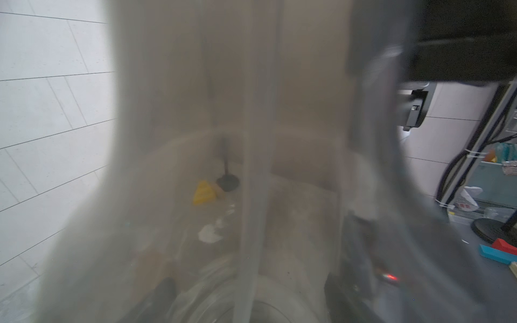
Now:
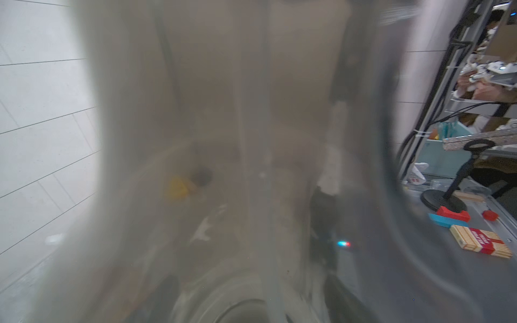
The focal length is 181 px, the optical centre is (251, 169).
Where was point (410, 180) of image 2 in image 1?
[458, 205]
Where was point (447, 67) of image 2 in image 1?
[510, 82]
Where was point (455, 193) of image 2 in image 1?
[515, 225]
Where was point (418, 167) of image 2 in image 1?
[469, 191]
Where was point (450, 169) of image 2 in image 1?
[511, 197]
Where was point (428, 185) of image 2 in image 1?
[481, 213]
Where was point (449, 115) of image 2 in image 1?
[511, 136]
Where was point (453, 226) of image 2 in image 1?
[514, 263]
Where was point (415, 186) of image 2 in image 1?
[464, 213]
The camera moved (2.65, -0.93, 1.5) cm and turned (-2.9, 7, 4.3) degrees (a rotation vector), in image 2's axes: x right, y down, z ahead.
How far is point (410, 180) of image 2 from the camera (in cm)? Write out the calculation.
Match in image 1: (458, 205)
Lens distortion: small
Without the rotation = (458, 205) rotated by (2.9, -7, -4.3) degrees = (413, 179)
Parallax in x = 413 − 410 = 3 px, too small to triangulate
Depth by eye ≈ 65.6 cm
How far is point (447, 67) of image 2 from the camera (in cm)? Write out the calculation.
Match in image 1: (510, 82)
Lens distortion: small, but non-square pixels can throw off triangulation
Depth by eye ≈ 45.4 cm
